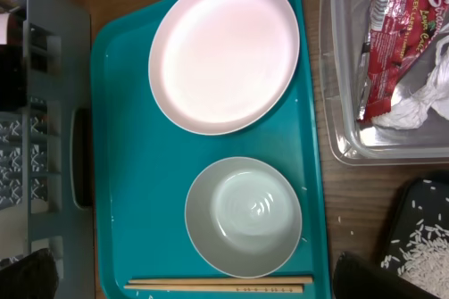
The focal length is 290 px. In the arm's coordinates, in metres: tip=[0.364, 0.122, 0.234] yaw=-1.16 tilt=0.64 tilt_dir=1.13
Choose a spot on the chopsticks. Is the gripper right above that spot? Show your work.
Chopsticks: at (219, 285)
Going straight down, the gripper lands at: (291, 201)
Offset right in the picture ≈ -0.082 m
Offset up in the picture ≈ -0.104 m
Picture right, in the arm's axes = (cos(yaw), sin(yaw)) = (cos(-1.16), sin(-1.16)) = (0.399, -0.917)
Picture up, in the arm's axes = (-sin(yaw), cos(yaw)) = (0.917, 0.399)
Move = offset right × picture right + offset up × picture up = -0.082 × (0.399, -0.917) + (-0.104) × (0.917, 0.399) = (-0.128, 0.034) m
Target = tip + move = (0.364, 0.122) + (-0.128, 0.034) = (0.236, 0.156) m
Distance to move = √((-0.128)² + 0.034²) = 0.132 m
Lined up (within 0.02 m)? 0.132 ≥ 0.02, so no
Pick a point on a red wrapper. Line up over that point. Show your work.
Red wrapper: at (397, 45)
Going straight down, the gripper lands at: (291, 201)
Offset right in the picture ≈ 0.093 m
Offset up in the picture ≈ 0.143 m
Picture right, in the arm's axes = (cos(yaw), sin(yaw)) = (cos(-1.16), sin(-1.16)) = (0.399, -0.917)
Picture up, in the arm's axes = (-sin(yaw), cos(yaw)) = (0.917, 0.399)
Move = offset right × picture right + offset up × picture up = 0.093 × (0.399, -0.917) + 0.143 × (0.917, 0.399) = (0.168, -0.028) m
Target = tip + move = (0.364, 0.122) + (0.168, -0.028) = (0.532, 0.094) m
Distance to move = √(0.168² + (-0.028)²) = 0.170 m
Already lined up (within 0.02 m)? 0.170 ≥ 0.02, so no
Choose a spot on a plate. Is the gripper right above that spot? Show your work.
Plate: at (223, 62)
Going straight down, the gripper lands at: (291, 201)
Offset right in the picture ≈ -0.079 m
Offset up in the picture ≈ 0.162 m
Picture right, in the arm's axes = (cos(yaw), sin(yaw)) = (cos(-1.16), sin(-1.16)) = (0.399, -0.917)
Picture up, in the arm's axes = (-sin(yaw), cos(yaw)) = (0.917, 0.399)
Move = offset right × picture right + offset up × picture up = -0.079 × (0.399, -0.917) + 0.162 × (0.917, 0.399) = (0.117, 0.137) m
Target = tip + move = (0.364, 0.122) + (0.117, 0.137) = (0.481, 0.259) m
Distance to move = √(0.117² + 0.137²) = 0.180 m
Lined up (within 0.02 m)? 0.180 ≥ 0.02, so no
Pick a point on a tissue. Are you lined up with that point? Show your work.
Tissue: at (445, 89)
Going straight down, the gripper lands at: (291, 201)
Offset right in the picture ≈ 0.125 m
Offset up in the picture ≈ 0.098 m
Picture right, in the arm's axes = (cos(yaw), sin(yaw)) = (cos(-1.16), sin(-1.16)) = (0.399, -0.917)
Picture up, in the arm's axes = (-sin(yaw), cos(yaw)) = (0.917, 0.399)
Move = offset right × picture right + offset up × picture up = 0.125 × (0.399, -0.917) + 0.098 × (0.917, 0.399) = (0.140, -0.076) m
Target = tip + move = (0.364, 0.122) + (0.140, -0.076) = (0.504, 0.046) m
Distance to move = √(0.140² + (-0.076)²) = 0.159 m
Lined up (within 0.02 m)? 0.159 ≥ 0.02, so no
